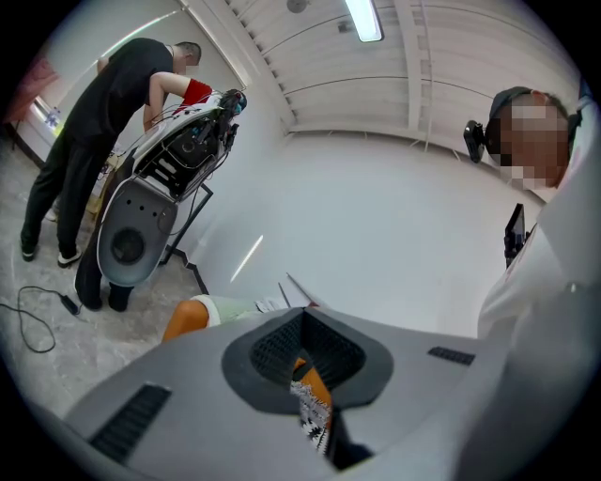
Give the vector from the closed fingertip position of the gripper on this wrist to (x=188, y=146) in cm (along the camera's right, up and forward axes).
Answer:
(-49.4, 45.1, 33.0)

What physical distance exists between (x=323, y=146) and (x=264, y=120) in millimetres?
1034

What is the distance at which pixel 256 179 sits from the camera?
75.89 inches

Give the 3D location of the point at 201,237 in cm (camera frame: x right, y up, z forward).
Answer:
(-142.2, 3.2, 174.9)

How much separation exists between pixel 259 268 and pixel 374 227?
39.75 inches

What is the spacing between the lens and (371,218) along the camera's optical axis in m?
1.040

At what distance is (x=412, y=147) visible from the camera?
1181 mm

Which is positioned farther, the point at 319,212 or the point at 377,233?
the point at 319,212

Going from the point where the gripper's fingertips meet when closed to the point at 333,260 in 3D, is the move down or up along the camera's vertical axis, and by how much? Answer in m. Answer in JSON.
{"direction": "down", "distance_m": 0.101}

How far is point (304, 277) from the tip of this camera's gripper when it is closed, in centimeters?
95.4

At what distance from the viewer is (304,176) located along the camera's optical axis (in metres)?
1.555

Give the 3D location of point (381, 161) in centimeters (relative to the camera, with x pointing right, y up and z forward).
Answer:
(81.7, 81.2, 124.8)

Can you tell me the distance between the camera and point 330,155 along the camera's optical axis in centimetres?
156.6

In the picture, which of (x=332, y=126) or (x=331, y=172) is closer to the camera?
(x=331, y=172)

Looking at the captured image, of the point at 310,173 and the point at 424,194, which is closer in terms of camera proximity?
the point at 424,194

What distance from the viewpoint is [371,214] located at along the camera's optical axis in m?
1.055

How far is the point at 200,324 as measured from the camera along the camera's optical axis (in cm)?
48.8

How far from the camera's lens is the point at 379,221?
3.292 ft

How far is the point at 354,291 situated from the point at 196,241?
6.590 feet

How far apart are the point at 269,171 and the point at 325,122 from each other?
1079 mm

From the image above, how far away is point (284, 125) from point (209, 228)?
6.791ft

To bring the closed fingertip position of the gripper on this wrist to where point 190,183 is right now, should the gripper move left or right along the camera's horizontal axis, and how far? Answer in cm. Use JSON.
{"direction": "left", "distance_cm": 54.3}

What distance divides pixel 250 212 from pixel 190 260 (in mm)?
1049

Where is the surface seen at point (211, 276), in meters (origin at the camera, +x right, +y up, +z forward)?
(-1.032, -0.423, 1.426)

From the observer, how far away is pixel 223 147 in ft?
1.777

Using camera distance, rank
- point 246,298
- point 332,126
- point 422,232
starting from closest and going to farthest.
1. point 422,232
2. point 246,298
3. point 332,126

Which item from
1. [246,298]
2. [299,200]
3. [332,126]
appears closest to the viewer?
[246,298]
